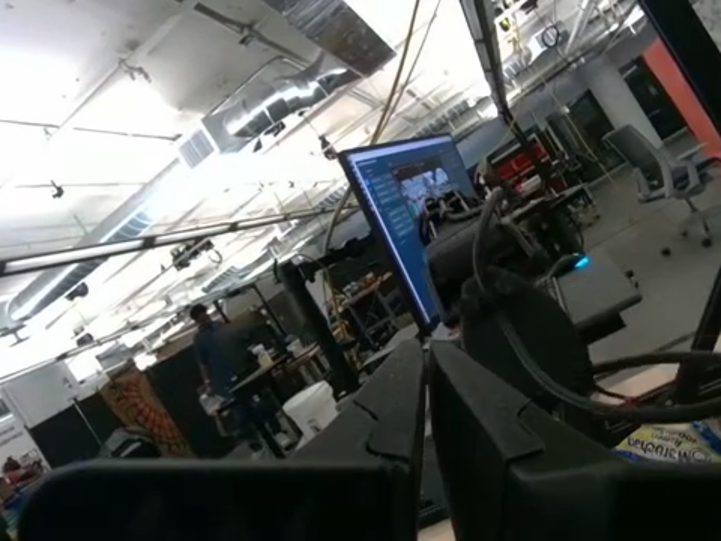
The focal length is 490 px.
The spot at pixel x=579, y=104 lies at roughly 496.5 cm from the camera.
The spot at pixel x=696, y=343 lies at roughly 63.5 cm from the camera.
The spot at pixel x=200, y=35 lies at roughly 327.3 cm from the camera.
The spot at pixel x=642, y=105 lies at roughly 484.2 cm from the camera.
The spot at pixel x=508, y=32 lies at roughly 500.5 cm from the camera.
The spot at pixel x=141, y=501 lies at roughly 3.6 cm from the camera.
